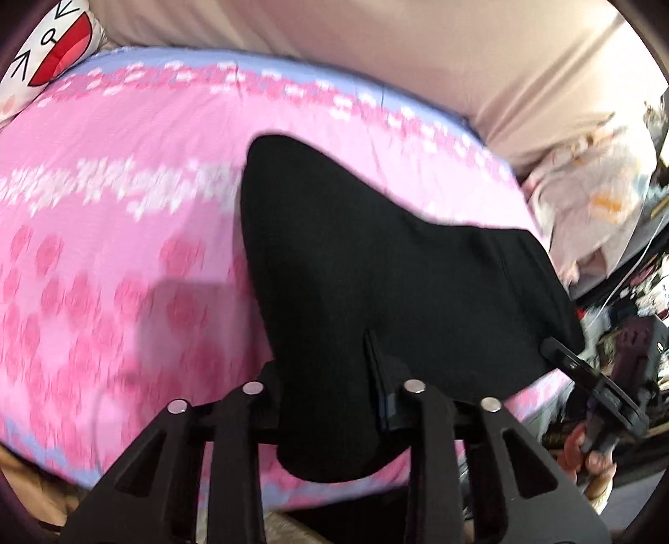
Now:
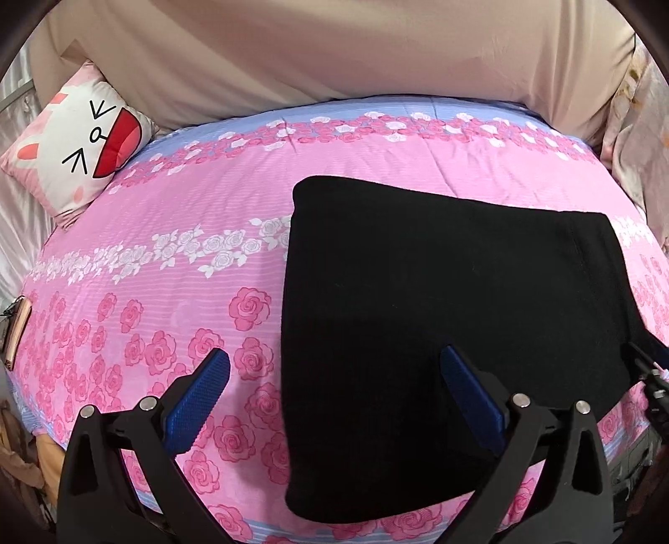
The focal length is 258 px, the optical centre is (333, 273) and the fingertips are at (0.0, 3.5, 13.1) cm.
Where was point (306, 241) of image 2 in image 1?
[259, 203]
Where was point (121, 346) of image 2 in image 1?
[36, 293]
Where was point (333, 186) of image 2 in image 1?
[292, 151]
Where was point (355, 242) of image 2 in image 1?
[309, 212]
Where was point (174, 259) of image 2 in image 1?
[100, 193]
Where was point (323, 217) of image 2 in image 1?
[280, 181]
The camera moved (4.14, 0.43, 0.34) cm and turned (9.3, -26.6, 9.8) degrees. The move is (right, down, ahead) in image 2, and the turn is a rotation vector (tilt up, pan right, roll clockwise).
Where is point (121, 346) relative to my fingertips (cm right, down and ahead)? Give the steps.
Match in image 1: (36, 293)
Lens distortion: too large to triangulate
Estimated depth ≈ 17.4 cm
Right of the camera ≈ -20.1 cm
Down from the camera ≈ 6.9 cm
Offset = (right, down, depth) − fingertips = (-20.1, 6.9, 17.4) − (0.0, 3.5, 13.1) = (-20.1, 3.4, 4.3) cm
If I closed now, would that point be between the fingertips? no
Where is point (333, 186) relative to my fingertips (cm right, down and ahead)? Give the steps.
Match in image 1: (292, 151)
Lens distortion: too large to triangulate
Estimated depth ≈ 18.7 cm
Right of the camera ≈ 0.0 cm
Down from the camera ≈ -6.5 cm
Offset = (right, down, depth) − fingertips = (0.0, -6.5, 18.7) − (0.0, 3.5, 13.1) = (0.0, -10.0, 5.6) cm
If I closed now, would that point be between the fingertips? no
